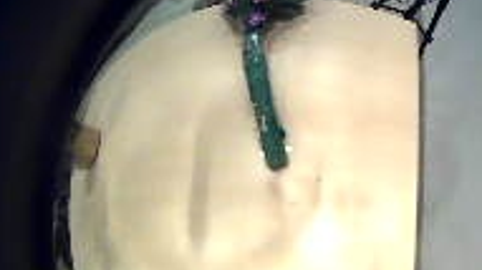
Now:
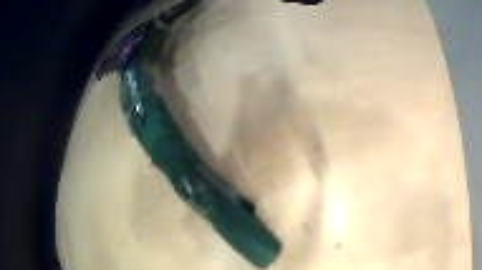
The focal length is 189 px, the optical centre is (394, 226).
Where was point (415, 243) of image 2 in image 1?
[371, 205]
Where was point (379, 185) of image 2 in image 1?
[359, 158]
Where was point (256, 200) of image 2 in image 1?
[290, 137]
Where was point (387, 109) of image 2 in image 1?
[376, 121]
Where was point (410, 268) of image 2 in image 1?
[363, 223]
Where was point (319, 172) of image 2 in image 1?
[328, 138]
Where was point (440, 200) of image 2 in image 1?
[396, 184]
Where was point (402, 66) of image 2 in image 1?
[392, 102]
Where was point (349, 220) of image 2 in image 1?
[334, 170]
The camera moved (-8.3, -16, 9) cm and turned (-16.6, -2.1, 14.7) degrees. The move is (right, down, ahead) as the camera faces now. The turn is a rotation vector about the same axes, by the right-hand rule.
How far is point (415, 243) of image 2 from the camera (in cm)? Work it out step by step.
Same point in image 1: (371, 205)
Lens distortion: small
Without the rotation = (371, 205) rotated by (16.6, 2.1, -14.7) degrees = (364, 153)
Shift in y = 153 - 243 = -90 px
Pixels from centre = 153 - 226 = -73 px
Depth = (focal length * move down - pixels from centre * move ahead) / shift = (189 * (-16) - (-73) * 9) / (-90) = (-3024 - (-657)) / (-90) = -2367 / (-90) = 26.3 cm
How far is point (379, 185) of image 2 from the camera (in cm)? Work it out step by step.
Same point in image 1: (359, 158)
Lens distortion: small
Without the rotation = (359, 158) rotated by (16.6, 2.1, -14.7) degrees = (335, 101)
Shift in y = 101 - 185 = -84 px
Pixels from centre = 101 - 226 = -125 px
Depth = (focal length * move down - pixels from centre * move ahead) / shift = (189 * (-16) - (-125) * 9) / (-84) = (-3024 - (-1125)) / (-84) = -1899 / (-84) = 22.6 cm
